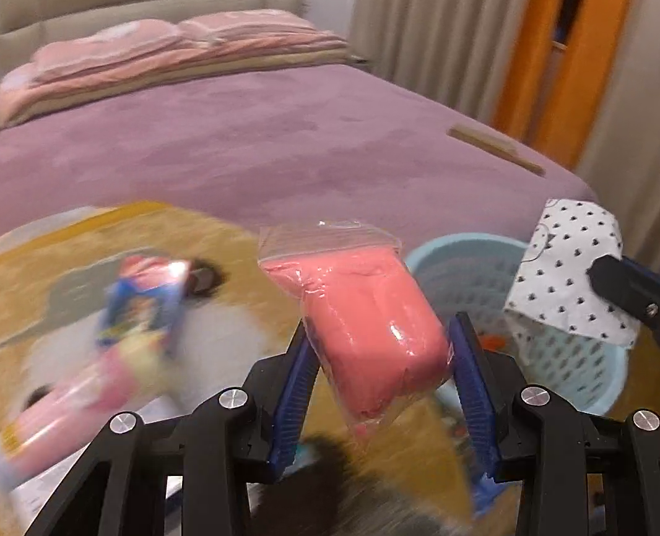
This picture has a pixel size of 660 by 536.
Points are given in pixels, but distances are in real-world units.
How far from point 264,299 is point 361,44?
259.5cm

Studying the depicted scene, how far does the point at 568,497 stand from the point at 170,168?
922 mm

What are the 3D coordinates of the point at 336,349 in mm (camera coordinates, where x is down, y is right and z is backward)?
(23, 1, -105)

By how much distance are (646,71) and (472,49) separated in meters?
0.93

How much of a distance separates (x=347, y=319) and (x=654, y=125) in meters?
1.77

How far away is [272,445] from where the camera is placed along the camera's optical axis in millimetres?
74

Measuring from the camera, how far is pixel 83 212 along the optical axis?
36.2 centimetres

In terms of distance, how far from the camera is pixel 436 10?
1.72 meters

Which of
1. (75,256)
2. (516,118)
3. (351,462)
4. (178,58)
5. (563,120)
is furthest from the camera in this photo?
(516,118)

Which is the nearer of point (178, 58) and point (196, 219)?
point (196, 219)

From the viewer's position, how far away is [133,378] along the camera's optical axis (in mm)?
194

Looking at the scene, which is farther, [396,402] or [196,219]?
[196,219]

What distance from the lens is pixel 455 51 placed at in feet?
5.74

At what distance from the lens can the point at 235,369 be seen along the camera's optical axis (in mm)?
260

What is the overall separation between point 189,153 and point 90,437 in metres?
0.83

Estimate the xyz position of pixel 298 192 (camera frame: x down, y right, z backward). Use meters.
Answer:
(-0.156, -0.068, -0.787)

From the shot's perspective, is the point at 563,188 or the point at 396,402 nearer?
the point at 396,402

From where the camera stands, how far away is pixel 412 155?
3.249 ft

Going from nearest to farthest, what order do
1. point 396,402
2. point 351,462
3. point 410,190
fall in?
1. point 396,402
2. point 351,462
3. point 410,190

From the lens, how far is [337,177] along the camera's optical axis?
849mm

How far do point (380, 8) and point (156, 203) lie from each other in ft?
7.83

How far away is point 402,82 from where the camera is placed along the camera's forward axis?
215.8 centimetres

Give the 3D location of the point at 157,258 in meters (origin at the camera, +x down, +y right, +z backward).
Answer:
(-0.005, -0.147, -0.301)
